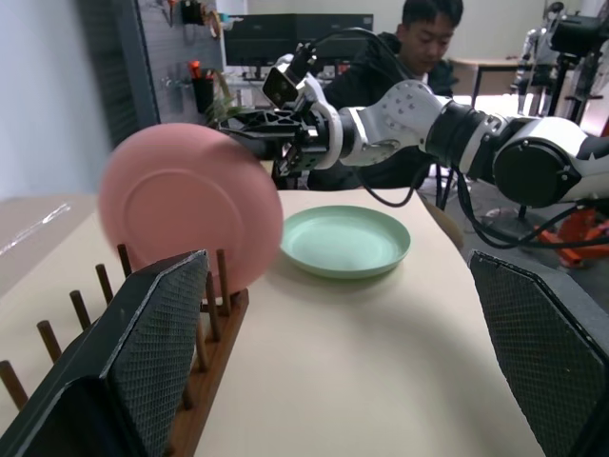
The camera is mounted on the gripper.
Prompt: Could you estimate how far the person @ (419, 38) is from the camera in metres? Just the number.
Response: 0.990

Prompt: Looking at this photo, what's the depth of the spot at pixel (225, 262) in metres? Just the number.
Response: 0.364

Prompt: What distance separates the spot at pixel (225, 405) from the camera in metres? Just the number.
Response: 0.314

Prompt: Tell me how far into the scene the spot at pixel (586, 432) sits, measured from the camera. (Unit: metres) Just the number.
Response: 0.061

